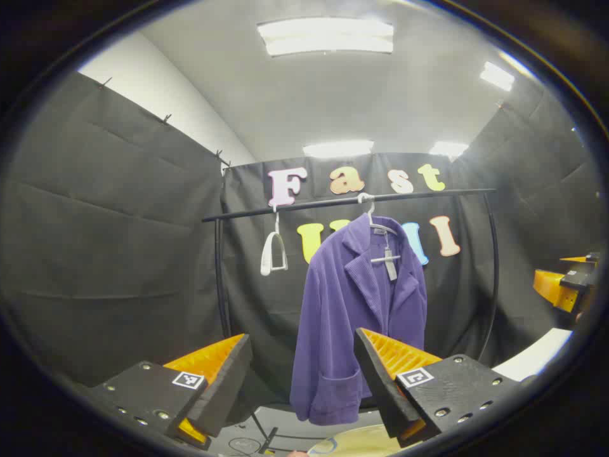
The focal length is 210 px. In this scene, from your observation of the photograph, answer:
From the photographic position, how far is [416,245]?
94.3cm

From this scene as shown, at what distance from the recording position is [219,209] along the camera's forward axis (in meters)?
1.312

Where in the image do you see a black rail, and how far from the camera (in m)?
[346,201], 0.539 m

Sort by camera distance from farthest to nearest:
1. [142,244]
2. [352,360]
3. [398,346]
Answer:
1. [142,244]
2. [352,360]
3. [398,346]

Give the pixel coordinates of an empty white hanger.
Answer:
(274, 251)

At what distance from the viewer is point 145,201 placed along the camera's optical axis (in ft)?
2.447

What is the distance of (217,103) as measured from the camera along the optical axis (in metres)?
1.818

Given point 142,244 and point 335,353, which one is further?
point 142,244

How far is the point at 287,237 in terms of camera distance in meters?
1.221

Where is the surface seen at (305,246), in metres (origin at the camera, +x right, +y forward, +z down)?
(0.006, 1.199, 0.122)

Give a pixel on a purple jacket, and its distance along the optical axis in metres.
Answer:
(349,304), 0.392 metres

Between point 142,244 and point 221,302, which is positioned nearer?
point 221,302

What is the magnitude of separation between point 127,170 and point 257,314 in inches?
44.30

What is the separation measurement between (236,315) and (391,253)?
3.273 feet

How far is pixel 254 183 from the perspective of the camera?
4.554 ft

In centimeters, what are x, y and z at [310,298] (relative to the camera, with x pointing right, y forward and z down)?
(1.2, 36.3, 15.0)

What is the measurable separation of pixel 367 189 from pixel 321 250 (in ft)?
3.118

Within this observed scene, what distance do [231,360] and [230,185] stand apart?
4.826 ft

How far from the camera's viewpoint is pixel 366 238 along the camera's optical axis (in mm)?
434

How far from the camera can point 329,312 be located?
363 mm
